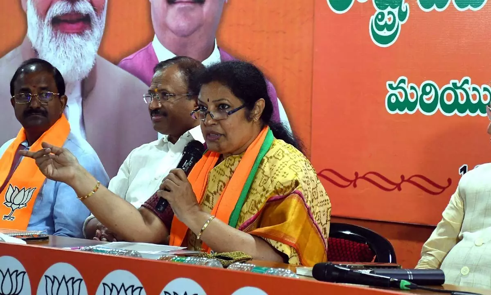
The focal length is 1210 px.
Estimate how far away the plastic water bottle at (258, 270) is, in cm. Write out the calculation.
Edge pixels: (228, 265), (297, 275)
Actual span: about 12.7 cm
Span in pixels = sqrt((297 - 228)^2 + (275 - 265)^2) = 70 px
Distance from the camera = focal length * actual span / span in pixels = 1210 * 12.7 / 70 = 219.5 cm
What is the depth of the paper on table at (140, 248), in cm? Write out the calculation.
Edge pixels: (96, 245), (184, 248)
Actual span: about 17.9 cm
Span in pixels = sqrt((184 - 96)^2 + (248 - 245)^2) = 88 px
Distance from the camera = focal length * actual span / span in pixels = 1210 * 17.9 / 88 = 246.1 cm
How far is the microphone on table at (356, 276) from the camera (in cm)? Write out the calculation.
Edge pixels: (312, 270), (411, 282)
Actual span: about 17.9 cm
Span in pixels = sqrt((411 - 312)^2 + (282 - 270)^2) = 100 px
Distance from the camera = focal length * actual span / span in pixels = 1210 * 17.9 / 100 = 216.6 cm
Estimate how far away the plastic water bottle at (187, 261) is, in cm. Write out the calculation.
Edge pixels: (160, 257), (222, 264)
Actual span: about 11.6 cm
Span in pixels = sqrt((222 - 160)^2 + (264 - 257)^2) = 62 px
Distance from the camera = focal length * actual span / span in pixels = 1210 * 11.6 / 62 = 226.4 cm
